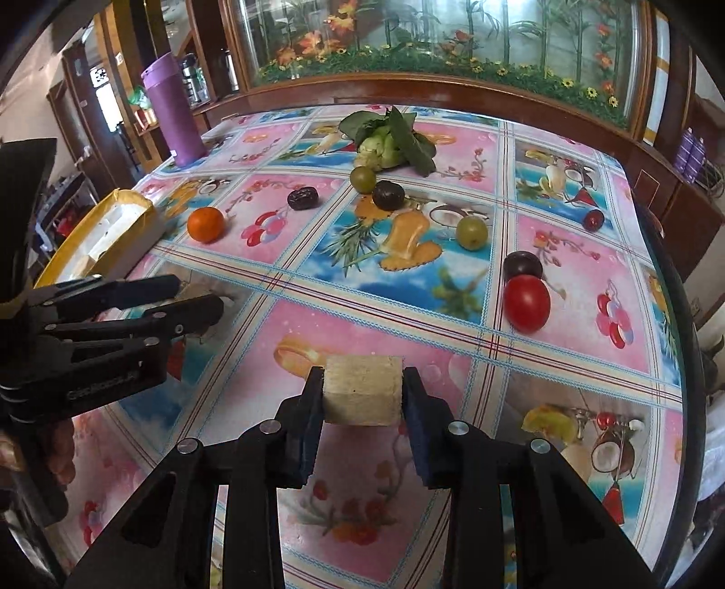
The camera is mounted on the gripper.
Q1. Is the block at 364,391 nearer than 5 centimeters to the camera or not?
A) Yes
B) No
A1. B)

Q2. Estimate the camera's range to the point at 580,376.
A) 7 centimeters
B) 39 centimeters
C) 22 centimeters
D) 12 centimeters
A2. D)

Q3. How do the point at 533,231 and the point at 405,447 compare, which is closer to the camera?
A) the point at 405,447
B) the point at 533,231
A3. A)

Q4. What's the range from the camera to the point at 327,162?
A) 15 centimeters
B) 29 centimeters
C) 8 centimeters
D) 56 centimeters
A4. B)

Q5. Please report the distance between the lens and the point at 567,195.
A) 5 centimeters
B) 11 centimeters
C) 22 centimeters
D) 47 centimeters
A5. C)

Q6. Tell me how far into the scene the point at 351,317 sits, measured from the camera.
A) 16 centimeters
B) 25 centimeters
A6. A)

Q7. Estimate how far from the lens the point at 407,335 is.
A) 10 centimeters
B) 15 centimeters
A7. B)

